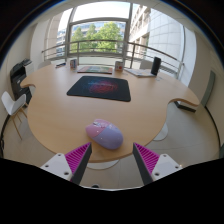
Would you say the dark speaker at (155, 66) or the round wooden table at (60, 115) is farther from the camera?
dark speaker
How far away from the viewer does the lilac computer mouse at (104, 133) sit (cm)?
20.0
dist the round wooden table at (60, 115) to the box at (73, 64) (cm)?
64.0
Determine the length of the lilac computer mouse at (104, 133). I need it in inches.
3.8
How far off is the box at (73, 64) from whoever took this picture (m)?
0.675
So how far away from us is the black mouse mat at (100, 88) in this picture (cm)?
42.1
